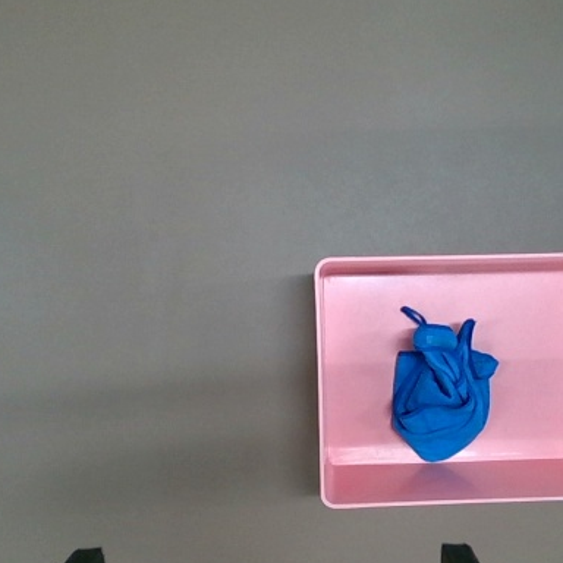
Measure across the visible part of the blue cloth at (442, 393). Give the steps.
Actual size: about 14.9 cm
Edge pixels: (435, 460), (450, 329)
Size in the image = sqrt((450 - 435)^2 + (460 - 329)^2) = 132 px
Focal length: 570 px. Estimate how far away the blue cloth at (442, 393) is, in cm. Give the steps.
Distance from the camera = focal length * actual size / size in the image = 570 * 14.9 / 132 = 64.3 cm
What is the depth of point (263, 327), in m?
0.63
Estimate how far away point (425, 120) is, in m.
0.60
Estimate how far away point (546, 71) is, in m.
0.60
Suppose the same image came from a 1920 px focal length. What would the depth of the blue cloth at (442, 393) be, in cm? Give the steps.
Distance from the camera = focal length * actual size / size in the image = 1920 * 14.9 / 132 = 216.7 cm
